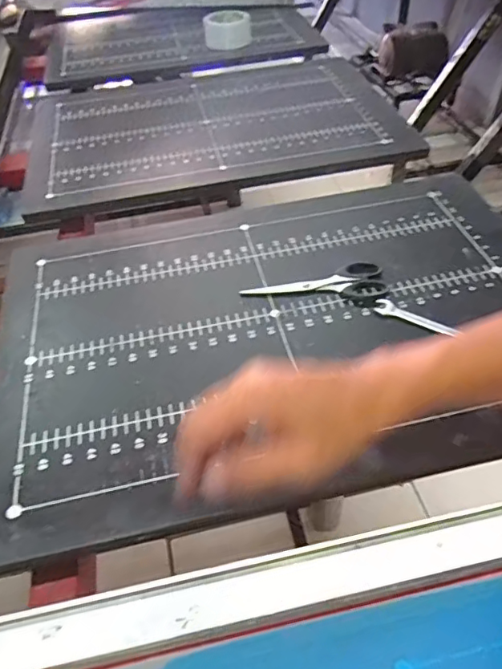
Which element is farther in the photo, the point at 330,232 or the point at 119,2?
the point at 119,2

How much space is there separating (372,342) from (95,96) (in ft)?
2.589

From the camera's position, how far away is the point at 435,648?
1.034ft

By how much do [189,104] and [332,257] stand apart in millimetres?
517

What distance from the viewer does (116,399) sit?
0.468 meters

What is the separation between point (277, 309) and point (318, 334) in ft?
0.180

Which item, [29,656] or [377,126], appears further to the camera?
[377,126]

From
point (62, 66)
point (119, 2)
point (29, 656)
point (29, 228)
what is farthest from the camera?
point (119, 2)

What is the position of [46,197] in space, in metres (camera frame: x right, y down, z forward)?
(-0.294, -0.196, 0.731)

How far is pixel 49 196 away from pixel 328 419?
1.997ft

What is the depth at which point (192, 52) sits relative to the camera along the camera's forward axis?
3.723 feet

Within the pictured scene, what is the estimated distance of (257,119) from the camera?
0.873 metres

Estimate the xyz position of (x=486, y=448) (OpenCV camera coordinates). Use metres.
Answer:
(0.193, 0.094, 0.417)

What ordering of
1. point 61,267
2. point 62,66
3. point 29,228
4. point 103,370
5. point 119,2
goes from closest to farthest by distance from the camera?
point 103,370 < point 61,267 < point 29,228 < point 62,66 < point 119,2

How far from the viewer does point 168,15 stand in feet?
4.198

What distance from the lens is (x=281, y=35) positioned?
47.25 inches

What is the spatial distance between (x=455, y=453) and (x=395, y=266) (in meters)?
0.231

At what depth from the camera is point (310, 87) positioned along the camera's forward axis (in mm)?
945

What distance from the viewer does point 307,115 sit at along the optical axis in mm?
876

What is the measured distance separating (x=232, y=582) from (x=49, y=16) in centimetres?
150.5

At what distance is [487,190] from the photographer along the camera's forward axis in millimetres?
2329

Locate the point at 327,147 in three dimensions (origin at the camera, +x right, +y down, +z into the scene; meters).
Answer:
(0.118, -0.287, 0.783)
